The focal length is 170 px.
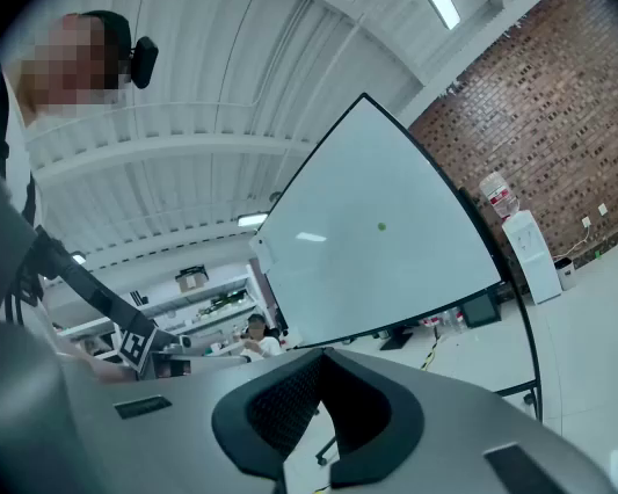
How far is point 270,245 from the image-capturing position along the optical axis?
1343 millimetres

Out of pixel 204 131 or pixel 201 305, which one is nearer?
pixel 204 131

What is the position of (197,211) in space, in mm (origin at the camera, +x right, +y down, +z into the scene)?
(-1880, -608, 2723)

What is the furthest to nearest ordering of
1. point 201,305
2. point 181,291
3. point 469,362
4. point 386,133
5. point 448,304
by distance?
point 201,305, point 181,291, point 469,362, point 386,133, point 448,304

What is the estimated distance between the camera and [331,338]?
0.98 metres

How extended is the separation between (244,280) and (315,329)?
222.6cm

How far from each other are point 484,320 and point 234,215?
13.805 feet

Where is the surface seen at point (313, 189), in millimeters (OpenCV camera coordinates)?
(24, -327, 978)

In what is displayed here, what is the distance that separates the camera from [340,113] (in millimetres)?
2140

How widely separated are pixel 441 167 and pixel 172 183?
2879mm

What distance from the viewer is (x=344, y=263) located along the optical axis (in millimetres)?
869

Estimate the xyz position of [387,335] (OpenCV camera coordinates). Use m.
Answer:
(1.273, 1.449, 2.480)

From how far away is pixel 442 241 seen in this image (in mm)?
545

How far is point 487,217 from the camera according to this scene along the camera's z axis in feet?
5.34

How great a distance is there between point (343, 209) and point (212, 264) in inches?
131.15

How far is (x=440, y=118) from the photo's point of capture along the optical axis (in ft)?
5.82

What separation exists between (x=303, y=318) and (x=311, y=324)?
7.9 cm

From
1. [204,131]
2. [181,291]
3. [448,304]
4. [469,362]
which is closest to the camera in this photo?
[448,304]

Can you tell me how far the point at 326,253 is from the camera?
0.95m

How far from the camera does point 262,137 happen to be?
2077 mm

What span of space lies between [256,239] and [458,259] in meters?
1.38

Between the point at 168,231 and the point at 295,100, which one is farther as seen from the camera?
the point at 168,231

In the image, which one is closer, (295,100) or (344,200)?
(344,200)
